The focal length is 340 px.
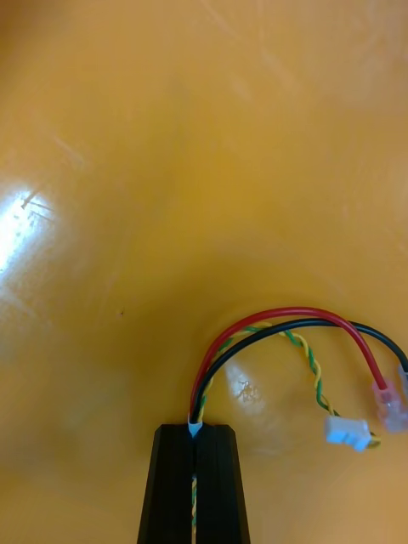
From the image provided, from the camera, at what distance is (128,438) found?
10.1 cm

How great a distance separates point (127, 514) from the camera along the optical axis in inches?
4.66

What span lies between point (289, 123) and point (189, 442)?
0.083 m

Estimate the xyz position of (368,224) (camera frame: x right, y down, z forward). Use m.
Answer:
(0.038, -0.010, 0.074)

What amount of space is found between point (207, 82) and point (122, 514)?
0.137 metres

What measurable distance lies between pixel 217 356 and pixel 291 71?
2.58 inches

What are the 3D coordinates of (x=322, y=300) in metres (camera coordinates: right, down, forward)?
(0.031, 0.007, 0.082)

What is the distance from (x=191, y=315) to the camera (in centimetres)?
8.3

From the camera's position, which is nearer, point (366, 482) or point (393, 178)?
point (393, 178)

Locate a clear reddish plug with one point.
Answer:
[387, 406]

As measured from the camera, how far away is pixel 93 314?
0.083 m

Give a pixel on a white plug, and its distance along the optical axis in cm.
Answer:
[348,431], 7.3 cm

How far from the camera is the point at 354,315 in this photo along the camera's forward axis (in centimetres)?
8.4

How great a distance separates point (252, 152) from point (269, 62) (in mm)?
16

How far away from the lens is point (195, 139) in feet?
0.217

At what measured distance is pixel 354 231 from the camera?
0.075 meters

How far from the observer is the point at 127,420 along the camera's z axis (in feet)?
0.322

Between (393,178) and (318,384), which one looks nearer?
(393,178)

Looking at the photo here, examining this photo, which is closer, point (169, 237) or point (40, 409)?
point (169, 237)
